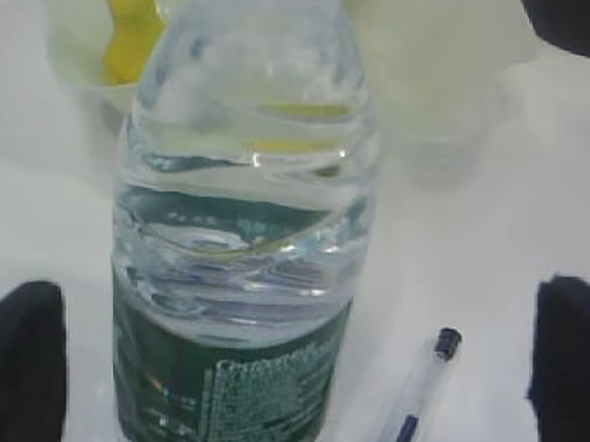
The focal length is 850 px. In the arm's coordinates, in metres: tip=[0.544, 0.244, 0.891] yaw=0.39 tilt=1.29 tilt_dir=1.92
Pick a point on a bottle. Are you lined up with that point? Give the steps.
Bottle: pixel (246, 155)
Spot straight below the gripper: below the image
Gap right in the image: about -0.009 m
Gap up in the image: about 0.048 m
Image right, in the arm's axes = (cos(yaw), sin(yaw)) = (cos(0.39), sin(0.39)) = (0.925, 0.380)
Image up, in the arm's axes = (-sin(yaw), cos(yaw)) = (-0.380, 0.925)
Move = gap right * image right + gap up * image up = -0.009 * (0.925, 0.380) + 0.048 * (-0.380, 0.925) = (-0.027, 0.041) m
New position = tip + move = (0.544, 0.244) + (-0.027, 0.041) = (0.517, 0.285) m
Length of the move = sqrt((-0.027)^2 + 0.041^2) = 0.049 m
Lined up (within 0.02 m)? 0.049 >= 0.02, so no
